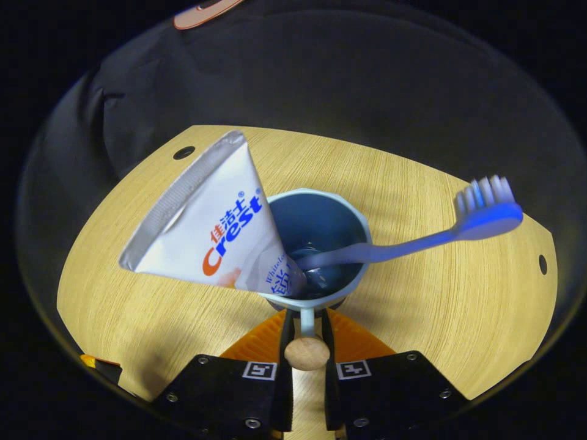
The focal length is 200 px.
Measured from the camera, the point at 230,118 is 18.4 inches away.
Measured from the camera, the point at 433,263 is 8.4 inches away.
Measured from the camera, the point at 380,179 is 12.7 inches away.
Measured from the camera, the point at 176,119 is 20.6 inches away.
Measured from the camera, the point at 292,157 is 14.5 inches away.
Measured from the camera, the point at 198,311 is 7.8 inches away.
